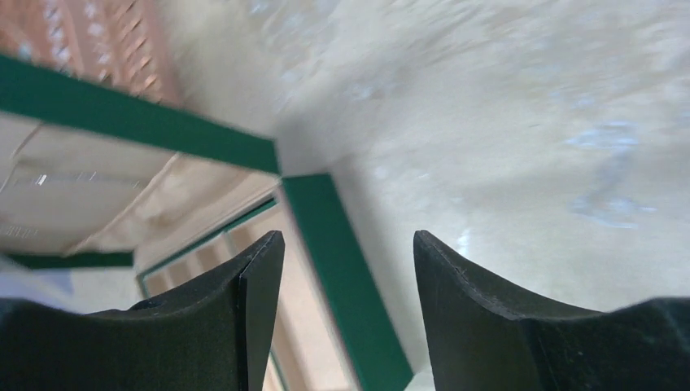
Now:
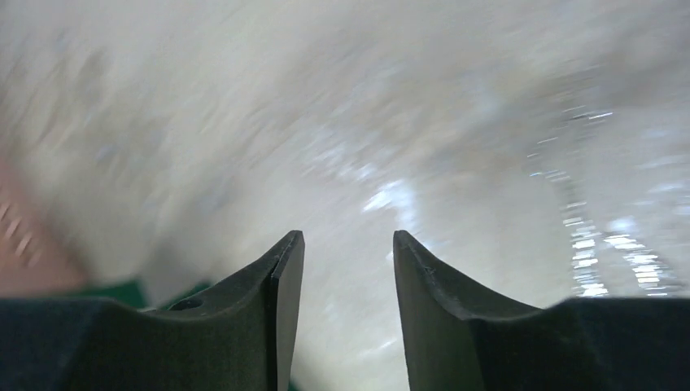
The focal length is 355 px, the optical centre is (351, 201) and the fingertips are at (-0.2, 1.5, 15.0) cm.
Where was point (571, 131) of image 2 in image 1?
out of view
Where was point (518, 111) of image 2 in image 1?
out of view
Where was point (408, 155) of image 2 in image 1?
[649, 94]
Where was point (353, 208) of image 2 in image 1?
[546, 139]
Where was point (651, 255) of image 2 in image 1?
out of view
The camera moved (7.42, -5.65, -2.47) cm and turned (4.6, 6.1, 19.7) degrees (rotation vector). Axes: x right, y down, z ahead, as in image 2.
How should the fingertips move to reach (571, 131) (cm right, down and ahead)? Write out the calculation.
Same point in image 1: out of view, so can't triangulate
Depth ≈ 18.4 cm
Right of the camera ≈ 11.6 cm
Down from the camera ≈ -3.7 cm
Offset = (right, down, depth) - fingertips = (11.6, -3.7, 18.4) - (-0.2, 1.5, 15.0) = (11.8, -5.2, 3.4) cm
Between the fingers? no
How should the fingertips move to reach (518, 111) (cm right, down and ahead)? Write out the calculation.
Same point in image 1: out of view, so can't triangulate
Depth ≈ 19.1 cm
Right of the camera = (x - centre x) * depth / focal length = (518 - 351) * 19.1 / 355 = 9.0 cm
Down from the camera = (y - centre y) * depth / focal length = (111 - 201) * 19.1 / 355 = -4.8 cm
Offset = (right, down, depth) - fingertips = (9.0, -4.8, 19.1) - (-0.2, 1.5, 15.0) = (9.2, -6.3, 4.1) cm
Between the fingers? no
